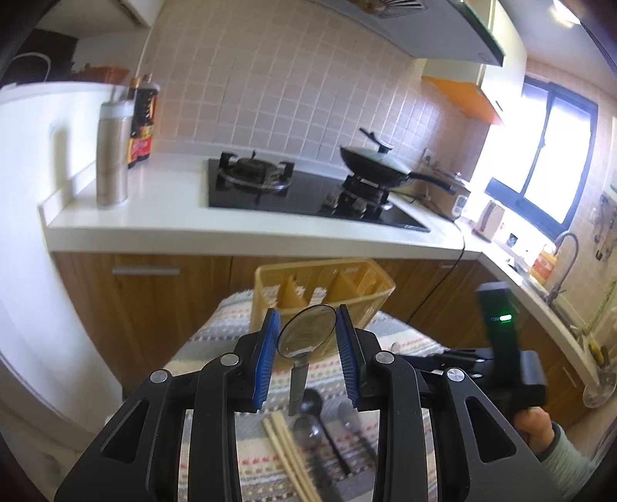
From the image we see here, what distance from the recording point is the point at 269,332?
0.341ft

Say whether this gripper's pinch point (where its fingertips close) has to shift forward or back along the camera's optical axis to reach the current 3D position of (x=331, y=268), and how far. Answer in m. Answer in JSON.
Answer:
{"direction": "forward", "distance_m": 0.205}

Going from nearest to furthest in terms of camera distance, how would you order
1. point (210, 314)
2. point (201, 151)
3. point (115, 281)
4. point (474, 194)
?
1. point (115, 281)
2. point (210, 314)
3. point (201, 151)
4. point (474, 194)

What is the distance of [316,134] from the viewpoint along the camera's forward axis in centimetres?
91.0

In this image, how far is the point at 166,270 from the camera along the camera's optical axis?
0.375 metres

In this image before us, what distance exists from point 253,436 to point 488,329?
276 millimetres

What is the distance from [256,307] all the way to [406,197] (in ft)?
3.806

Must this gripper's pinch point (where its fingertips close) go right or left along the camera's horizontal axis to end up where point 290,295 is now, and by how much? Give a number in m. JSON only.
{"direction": "left", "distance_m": 0.023}

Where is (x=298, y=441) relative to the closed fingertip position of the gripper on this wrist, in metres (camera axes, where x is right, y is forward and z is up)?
(-0.012, 0.102, -0.200)

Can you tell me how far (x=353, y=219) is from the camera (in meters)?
0.585

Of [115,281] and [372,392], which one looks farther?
[115,281]

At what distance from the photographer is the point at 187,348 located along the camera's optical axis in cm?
29.5

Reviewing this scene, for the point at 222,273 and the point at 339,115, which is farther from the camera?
the point at 339,115

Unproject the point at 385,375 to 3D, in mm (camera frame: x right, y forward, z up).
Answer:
(26, 71, -41)

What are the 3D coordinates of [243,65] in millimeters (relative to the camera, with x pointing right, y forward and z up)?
(-236, 629, 689)

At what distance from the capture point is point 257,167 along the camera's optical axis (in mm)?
618

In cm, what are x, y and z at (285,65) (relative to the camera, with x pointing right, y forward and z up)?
(-8.8, 68.3, 71.8)

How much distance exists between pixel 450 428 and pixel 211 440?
0.068 meters

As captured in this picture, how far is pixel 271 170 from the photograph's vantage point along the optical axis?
64.3 cm

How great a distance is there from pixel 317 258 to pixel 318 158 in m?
0.648

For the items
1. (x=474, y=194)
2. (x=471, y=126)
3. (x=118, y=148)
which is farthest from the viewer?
(x=474, y=194)

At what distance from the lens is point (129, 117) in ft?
0.878

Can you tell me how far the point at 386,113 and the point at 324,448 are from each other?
122.9 centimetres

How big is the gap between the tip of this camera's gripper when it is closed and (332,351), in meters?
0.251

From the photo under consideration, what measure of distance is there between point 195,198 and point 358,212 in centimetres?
43.3

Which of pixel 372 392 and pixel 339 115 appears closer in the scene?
pixel 372 392

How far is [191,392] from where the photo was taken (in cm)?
6.3
